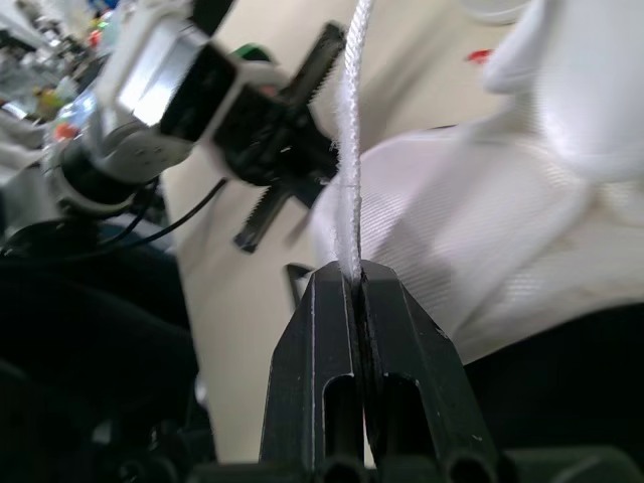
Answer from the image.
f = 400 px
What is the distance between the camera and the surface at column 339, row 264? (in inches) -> 3.4 inches
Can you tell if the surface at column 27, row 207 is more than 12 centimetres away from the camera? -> yes
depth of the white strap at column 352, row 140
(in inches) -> 3.0 inches
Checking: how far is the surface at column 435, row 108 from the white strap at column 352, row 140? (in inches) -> 6.0 inches
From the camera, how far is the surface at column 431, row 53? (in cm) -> 23.1 centimetres
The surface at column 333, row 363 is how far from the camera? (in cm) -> 6.3 centimetres
